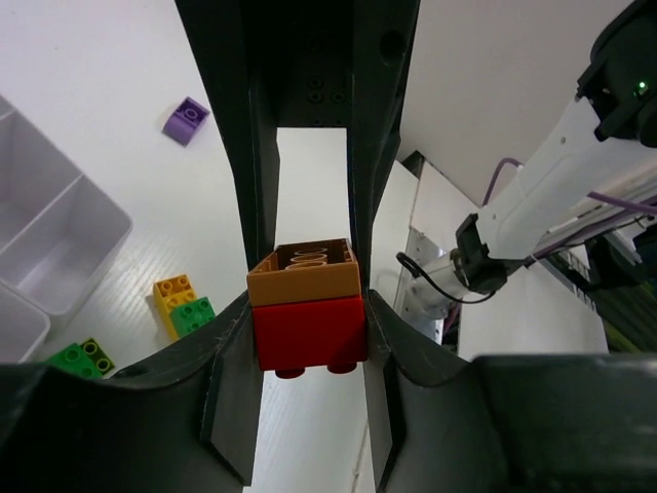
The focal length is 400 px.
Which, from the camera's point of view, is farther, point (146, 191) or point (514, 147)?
point (514, 147)

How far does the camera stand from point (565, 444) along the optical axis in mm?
29

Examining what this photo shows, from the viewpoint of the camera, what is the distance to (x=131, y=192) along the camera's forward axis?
40.7 centimetres

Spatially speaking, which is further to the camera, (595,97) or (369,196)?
(595,97)

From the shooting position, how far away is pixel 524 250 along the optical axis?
456 millimetres

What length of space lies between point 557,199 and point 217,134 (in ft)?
1.310

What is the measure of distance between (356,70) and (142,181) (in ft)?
1.191

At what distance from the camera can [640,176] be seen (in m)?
0.600

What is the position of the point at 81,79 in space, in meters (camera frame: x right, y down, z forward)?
(-0.272, -0.181, 0.432)

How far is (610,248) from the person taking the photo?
1438mm

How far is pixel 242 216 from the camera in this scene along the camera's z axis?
0.459ft

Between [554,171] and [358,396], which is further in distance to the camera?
[358,396]

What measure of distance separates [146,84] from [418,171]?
49.5 centimetres

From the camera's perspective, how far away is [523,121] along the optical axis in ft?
2.284

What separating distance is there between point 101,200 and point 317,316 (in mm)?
265

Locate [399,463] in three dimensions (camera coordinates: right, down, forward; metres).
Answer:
(0.012, 0.039, 0.071)

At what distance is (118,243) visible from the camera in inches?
12.04
